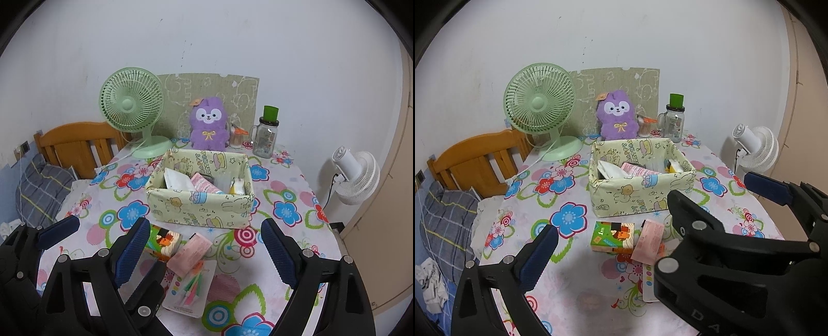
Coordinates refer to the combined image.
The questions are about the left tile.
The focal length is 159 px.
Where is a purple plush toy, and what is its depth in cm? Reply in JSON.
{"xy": [207, 128], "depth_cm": 53.8}
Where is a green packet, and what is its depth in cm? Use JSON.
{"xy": [162, 242], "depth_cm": 26.5}
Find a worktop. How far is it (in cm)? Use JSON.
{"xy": [284, 181], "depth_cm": 45.6}
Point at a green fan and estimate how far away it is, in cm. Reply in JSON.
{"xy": [134, 108], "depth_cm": 40.4}
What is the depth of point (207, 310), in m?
0.188
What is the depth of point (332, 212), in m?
0.946
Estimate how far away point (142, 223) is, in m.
0.103
